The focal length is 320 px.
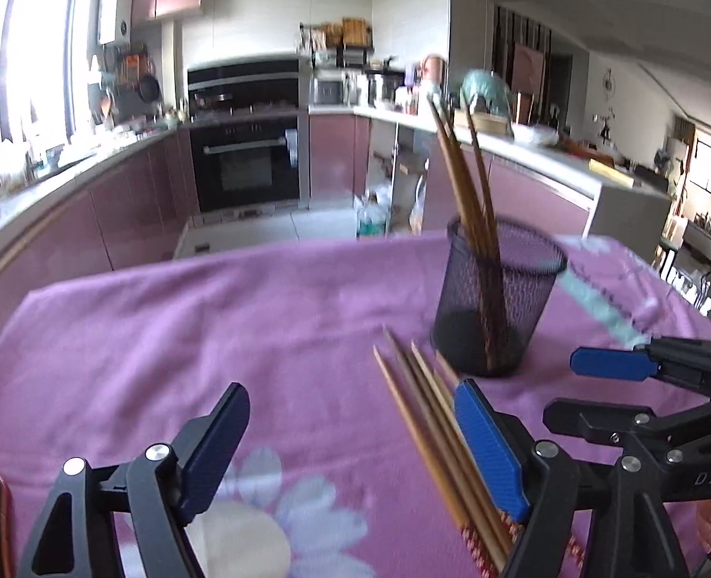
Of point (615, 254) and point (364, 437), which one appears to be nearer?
point (364, 437)

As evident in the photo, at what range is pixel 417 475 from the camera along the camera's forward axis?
15.9 centimetres

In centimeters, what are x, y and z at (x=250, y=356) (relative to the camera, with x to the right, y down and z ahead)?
(-7.7, 5.0, 22.8)

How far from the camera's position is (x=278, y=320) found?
0.26 metres

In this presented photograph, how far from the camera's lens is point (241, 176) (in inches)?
79.97

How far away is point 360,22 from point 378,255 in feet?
8.96

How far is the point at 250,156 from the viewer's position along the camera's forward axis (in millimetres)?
1976

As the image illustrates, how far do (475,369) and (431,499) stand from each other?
3.98 inches

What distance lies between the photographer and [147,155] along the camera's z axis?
1.19 meters

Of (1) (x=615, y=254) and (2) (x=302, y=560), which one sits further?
(1) (x=615, y=254)

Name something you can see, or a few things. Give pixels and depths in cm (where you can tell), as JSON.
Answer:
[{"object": "oven", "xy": [245, 165], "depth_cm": 199.4}, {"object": "pink cloth", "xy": [192, 339], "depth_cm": 23.7}, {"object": "black mesh cup", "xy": [499, 296]}]

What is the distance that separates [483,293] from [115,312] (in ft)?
1.05

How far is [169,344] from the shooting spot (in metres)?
0.23

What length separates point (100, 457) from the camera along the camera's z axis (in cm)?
13.8

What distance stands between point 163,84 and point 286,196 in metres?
1.41

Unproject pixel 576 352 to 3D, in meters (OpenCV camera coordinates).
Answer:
(0.133, 0.037, 0.159)

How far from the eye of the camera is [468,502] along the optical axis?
0.14 m

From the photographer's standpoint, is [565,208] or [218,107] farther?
[218,107]
